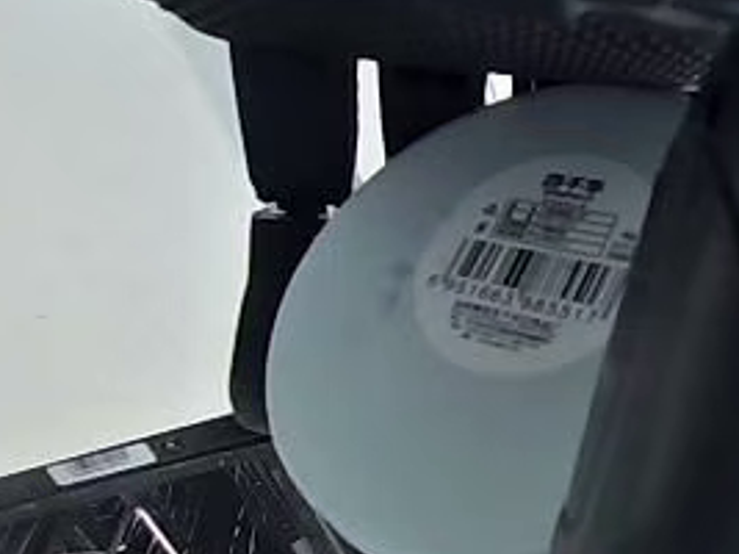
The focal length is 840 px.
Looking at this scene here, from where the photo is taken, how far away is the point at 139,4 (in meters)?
0.373

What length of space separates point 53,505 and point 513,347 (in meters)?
0.517

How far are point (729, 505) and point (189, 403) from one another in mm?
463

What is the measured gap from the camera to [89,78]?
397 mm

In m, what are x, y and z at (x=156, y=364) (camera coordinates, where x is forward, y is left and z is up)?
(0.481, 0.107, -0.045)

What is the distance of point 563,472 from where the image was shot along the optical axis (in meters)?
0.084

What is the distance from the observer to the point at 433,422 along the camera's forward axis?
97 mm

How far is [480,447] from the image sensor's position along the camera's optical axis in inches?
3.61

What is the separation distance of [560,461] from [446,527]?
0.015m

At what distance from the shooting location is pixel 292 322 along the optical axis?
0.378ft

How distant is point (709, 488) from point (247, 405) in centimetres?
9.7

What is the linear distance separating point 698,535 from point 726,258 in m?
0.019

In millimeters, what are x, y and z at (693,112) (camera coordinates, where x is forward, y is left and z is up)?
(59, -24, 12)

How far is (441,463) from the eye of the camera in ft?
0.308

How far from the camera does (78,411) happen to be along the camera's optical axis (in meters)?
0.505

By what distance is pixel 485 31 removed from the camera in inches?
3.85

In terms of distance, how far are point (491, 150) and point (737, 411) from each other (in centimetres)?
6.9

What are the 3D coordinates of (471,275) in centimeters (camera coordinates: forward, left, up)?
(10.2, -1.2, 0.0)
